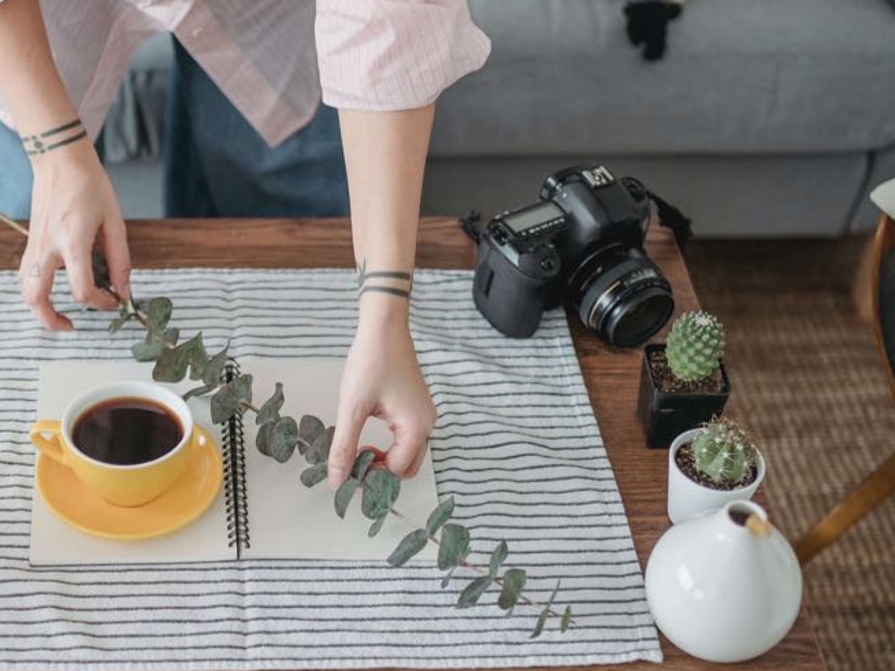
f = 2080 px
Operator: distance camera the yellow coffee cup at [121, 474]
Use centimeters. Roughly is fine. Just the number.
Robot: 148
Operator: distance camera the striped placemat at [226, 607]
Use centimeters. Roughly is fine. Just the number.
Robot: 147
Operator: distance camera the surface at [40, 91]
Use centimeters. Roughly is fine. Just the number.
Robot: 159
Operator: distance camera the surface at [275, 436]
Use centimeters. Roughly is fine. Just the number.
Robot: 153
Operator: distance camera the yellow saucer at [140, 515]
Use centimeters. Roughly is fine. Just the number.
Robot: 152
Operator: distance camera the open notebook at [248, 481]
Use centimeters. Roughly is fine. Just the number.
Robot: 156
